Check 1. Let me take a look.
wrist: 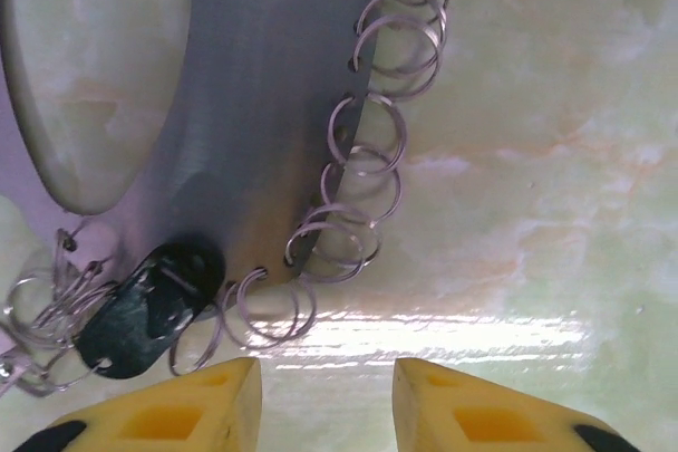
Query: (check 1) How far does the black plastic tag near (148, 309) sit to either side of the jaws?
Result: left by 0.049 metres
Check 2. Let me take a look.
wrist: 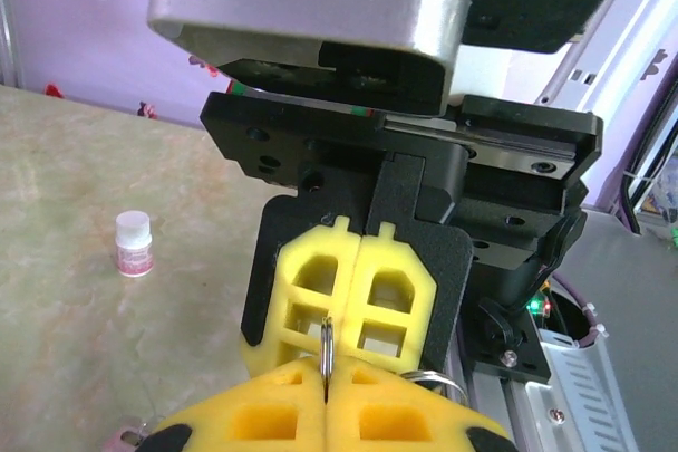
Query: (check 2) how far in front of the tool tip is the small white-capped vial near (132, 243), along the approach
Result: around 0.227 metres
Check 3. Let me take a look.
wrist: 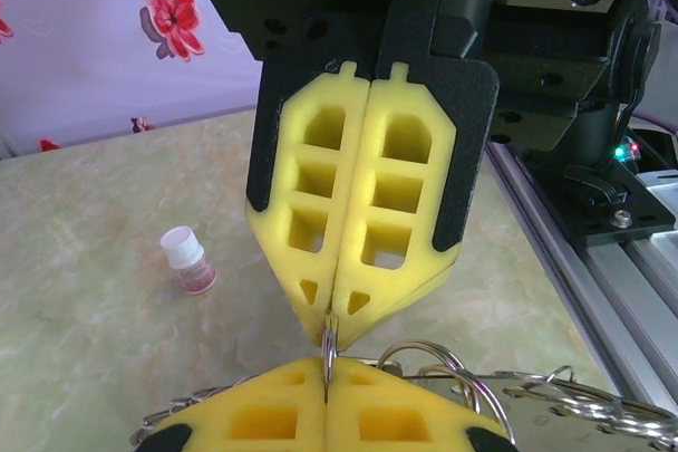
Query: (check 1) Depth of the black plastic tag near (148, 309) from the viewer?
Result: around 0.120 metres
